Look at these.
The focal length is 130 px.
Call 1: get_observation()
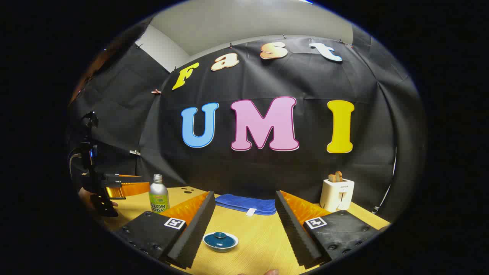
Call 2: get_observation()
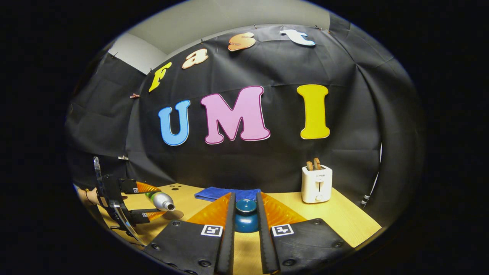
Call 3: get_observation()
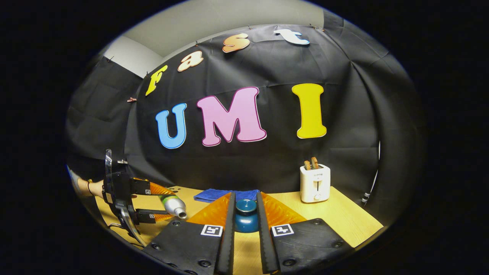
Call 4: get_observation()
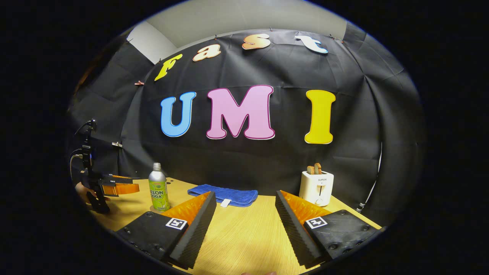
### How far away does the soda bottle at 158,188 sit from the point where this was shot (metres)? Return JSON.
{"answer_m": 0.314}

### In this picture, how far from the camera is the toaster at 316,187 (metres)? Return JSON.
{"answer_m": 0.407}

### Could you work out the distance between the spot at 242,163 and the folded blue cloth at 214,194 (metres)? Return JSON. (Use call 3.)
{"answer_m": 0.289}

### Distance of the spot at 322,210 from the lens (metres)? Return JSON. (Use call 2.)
{"answer_m": 0.350}

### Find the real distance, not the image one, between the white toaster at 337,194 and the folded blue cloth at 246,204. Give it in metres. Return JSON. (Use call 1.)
{"answer_m": 0.462}

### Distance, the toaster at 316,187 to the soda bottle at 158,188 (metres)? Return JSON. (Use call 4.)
{"answer_m": 0.590}

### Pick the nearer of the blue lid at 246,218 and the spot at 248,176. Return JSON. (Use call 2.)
{"answer": "blue lid at 246,218"}

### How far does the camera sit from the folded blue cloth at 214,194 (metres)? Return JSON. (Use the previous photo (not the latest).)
{"answer_m": 0.672}

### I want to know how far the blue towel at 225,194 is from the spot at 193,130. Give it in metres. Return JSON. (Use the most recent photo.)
{"answer_m": 0.496}

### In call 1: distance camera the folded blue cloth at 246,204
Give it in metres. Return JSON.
{"answer_m": 0.586}

